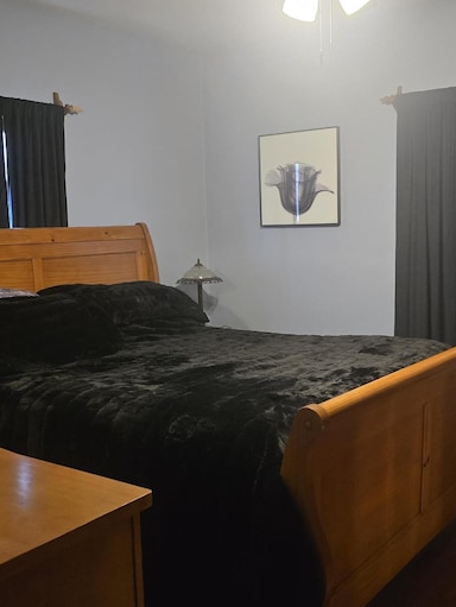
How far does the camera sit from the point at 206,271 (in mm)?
4501

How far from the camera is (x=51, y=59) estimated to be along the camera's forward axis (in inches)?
151

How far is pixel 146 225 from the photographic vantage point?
445 centimetres

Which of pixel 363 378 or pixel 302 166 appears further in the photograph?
pixel 302 166

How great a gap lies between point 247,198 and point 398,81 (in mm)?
1338

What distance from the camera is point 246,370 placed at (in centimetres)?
262

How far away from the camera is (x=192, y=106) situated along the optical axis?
4.80 m

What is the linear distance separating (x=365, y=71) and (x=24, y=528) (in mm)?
3684

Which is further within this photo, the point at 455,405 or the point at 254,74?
the point at 254,74

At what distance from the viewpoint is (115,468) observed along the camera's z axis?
211 cm

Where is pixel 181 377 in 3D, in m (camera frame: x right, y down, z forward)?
(-0.18, 0.28, 2.55)

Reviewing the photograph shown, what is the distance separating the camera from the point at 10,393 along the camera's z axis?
2.54 m

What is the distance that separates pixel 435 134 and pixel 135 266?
6.58ft

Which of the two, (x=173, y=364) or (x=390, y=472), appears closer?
(x=390, y=472)

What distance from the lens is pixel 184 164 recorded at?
15.6ft

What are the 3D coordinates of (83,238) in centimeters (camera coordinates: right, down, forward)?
(-85, -39, 392)

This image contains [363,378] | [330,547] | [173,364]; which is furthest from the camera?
[173,364]

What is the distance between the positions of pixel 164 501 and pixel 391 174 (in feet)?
8.90

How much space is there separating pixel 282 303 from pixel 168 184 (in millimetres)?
1153

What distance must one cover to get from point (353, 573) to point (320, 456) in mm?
436

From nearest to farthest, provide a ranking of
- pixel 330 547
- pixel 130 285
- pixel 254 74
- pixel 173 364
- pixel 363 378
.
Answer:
pixel 330 547 → pixel 363 378 → pixel 173 364 → pixel 130 285 → pixel 254 74

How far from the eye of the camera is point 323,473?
5.82 ft

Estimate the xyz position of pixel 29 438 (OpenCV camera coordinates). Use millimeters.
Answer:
(-701, 477, 2390)
